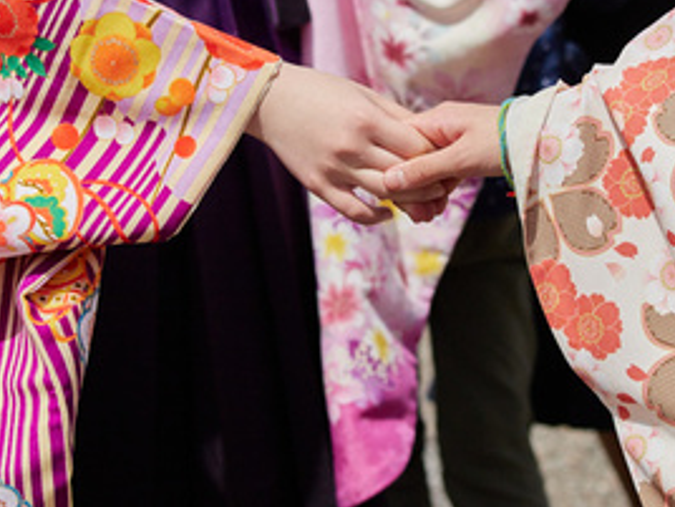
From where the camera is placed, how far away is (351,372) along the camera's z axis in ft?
7.37

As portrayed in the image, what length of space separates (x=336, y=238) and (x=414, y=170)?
472mm

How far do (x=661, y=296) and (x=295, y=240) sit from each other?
2.37ft

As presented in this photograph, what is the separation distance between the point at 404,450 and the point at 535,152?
66 cm

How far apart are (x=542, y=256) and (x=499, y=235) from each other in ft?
2.92

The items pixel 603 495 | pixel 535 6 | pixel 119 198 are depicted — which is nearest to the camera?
pixel 119 198

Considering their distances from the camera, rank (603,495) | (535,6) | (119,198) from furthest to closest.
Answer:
(603,495), (535,6), (119,198)

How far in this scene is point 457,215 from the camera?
2383mm

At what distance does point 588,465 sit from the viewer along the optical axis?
363cm

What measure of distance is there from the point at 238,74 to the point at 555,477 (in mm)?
2081

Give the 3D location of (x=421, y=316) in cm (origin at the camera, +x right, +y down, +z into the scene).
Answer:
(12, 9, 236)

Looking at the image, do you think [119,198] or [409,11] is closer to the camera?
[119,198]

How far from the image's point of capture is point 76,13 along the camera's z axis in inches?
64.4

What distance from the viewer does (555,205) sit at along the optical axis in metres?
1.70

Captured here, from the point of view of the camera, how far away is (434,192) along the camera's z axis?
1.85m

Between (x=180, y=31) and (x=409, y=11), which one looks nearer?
(x=180, y=31)

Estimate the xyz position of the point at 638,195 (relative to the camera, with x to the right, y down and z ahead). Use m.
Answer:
(0.30, -0.06, 1.67)

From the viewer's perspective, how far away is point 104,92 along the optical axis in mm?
1648

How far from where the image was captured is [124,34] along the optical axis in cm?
165

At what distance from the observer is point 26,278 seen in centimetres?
161

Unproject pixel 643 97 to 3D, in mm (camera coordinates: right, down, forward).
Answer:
(309, -158, 1663)

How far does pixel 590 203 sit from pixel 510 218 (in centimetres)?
91

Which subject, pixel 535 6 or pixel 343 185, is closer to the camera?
pixel 343 185
